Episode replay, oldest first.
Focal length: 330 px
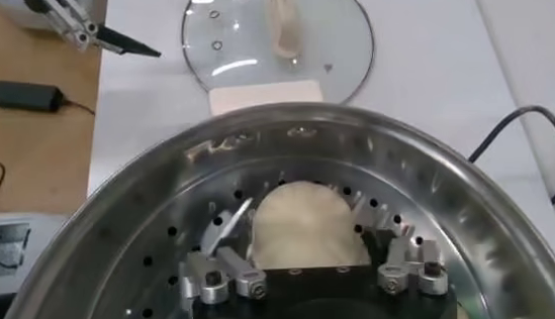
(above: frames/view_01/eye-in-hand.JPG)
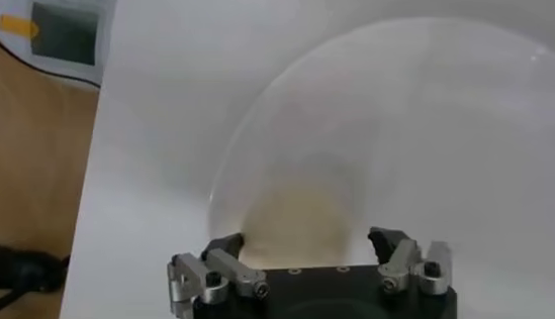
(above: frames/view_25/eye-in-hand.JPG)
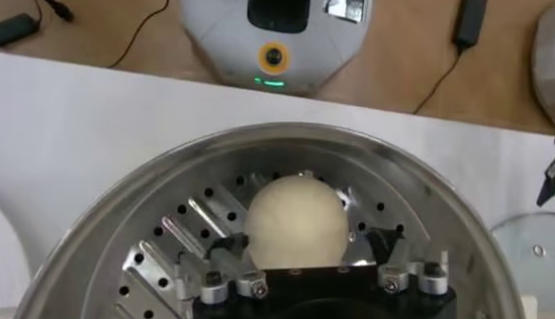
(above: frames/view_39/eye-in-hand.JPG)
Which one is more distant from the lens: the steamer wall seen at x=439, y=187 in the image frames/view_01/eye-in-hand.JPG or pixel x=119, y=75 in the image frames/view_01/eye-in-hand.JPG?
pixel x=119, y=75 in the image frames/view_01/eye-in-hand.JPG
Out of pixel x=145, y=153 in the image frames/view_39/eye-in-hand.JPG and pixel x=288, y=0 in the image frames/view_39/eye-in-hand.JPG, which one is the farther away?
pixel x=288, y=0 in the image frames/view_39/eye-in-hand.JPG
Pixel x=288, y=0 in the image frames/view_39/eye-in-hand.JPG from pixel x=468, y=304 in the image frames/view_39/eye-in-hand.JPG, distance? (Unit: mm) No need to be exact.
817 millimeters
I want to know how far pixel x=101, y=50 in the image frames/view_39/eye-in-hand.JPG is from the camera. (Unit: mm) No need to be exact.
1110 millimeters
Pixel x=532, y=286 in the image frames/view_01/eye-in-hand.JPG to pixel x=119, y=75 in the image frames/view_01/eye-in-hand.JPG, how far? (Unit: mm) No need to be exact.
489 millimeters
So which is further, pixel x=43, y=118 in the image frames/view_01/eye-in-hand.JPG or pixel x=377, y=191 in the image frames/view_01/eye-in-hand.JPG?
pixel x=43, y=118 in the image frames/view_01/eye-in-hand.JPG
